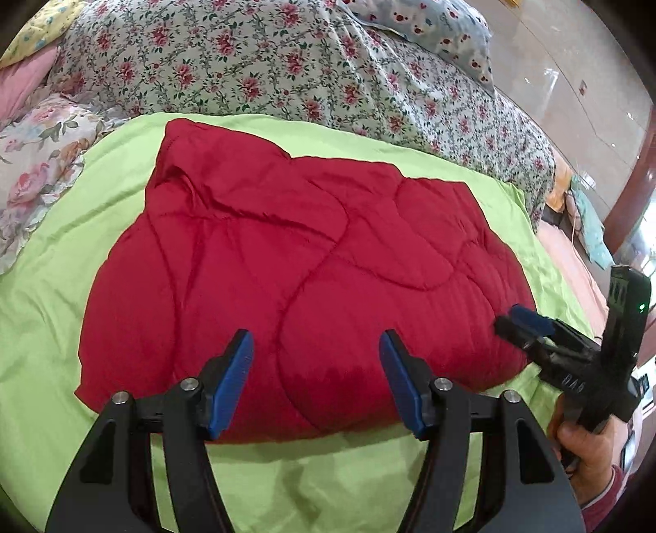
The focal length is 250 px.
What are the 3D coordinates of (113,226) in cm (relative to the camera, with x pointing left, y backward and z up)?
(27.2, -25.5, 5.6)

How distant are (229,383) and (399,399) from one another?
6.2cm

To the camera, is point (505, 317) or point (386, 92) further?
point (386, 92)

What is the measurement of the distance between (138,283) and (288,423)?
0.133 m

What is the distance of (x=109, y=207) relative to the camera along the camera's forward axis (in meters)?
0.270

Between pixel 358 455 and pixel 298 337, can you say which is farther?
pixel 358 455

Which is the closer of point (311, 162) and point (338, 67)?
point (311, 162)

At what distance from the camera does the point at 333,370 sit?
146mm

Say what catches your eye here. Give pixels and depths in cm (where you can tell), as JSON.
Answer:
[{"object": "red quilted garment", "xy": [308, 245], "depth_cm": 19.7}, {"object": "bear-print pillow", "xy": [431, 24]}, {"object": "floral quilt", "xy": [286, 61], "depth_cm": 38.1}, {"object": "rose-print pillow", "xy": [32, 163]}, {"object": "lime-green sheet", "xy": [49, 308]}]

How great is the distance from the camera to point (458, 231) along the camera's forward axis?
0.266 m

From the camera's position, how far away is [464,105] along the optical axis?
544mm

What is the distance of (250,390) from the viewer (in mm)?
130

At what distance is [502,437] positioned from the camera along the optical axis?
4.7 cm

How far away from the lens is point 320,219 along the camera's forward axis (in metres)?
0.215

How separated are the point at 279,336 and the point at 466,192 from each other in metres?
0.372

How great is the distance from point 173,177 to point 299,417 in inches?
8.48

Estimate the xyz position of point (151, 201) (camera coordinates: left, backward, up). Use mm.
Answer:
(138, -175, 56)

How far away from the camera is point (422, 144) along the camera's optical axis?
0.588m
